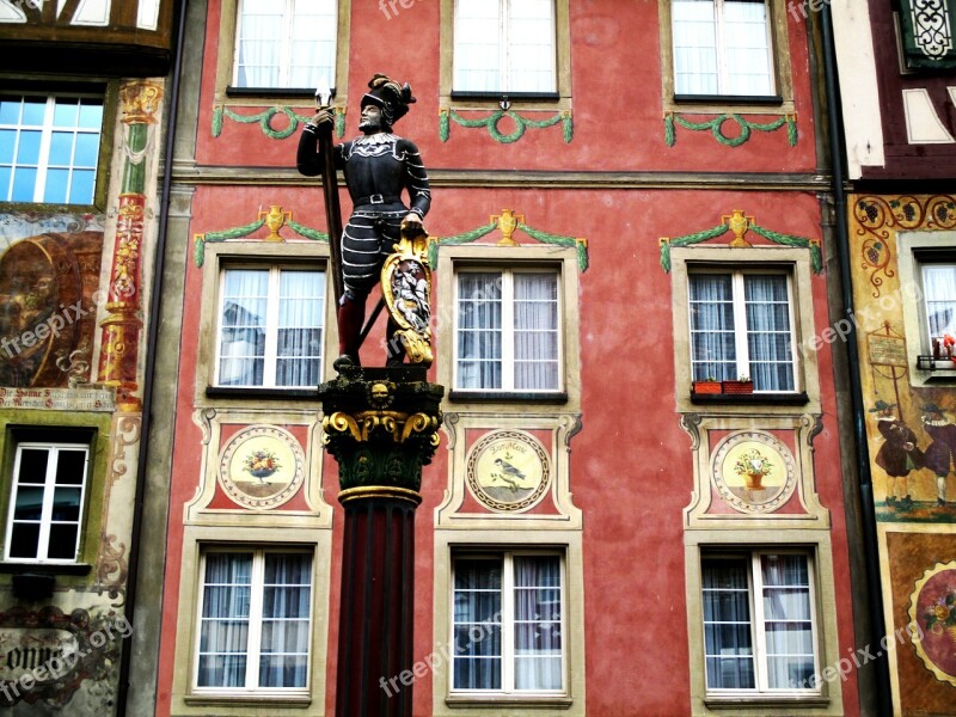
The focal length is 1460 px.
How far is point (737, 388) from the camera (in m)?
16.266
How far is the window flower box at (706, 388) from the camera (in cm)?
1626.6
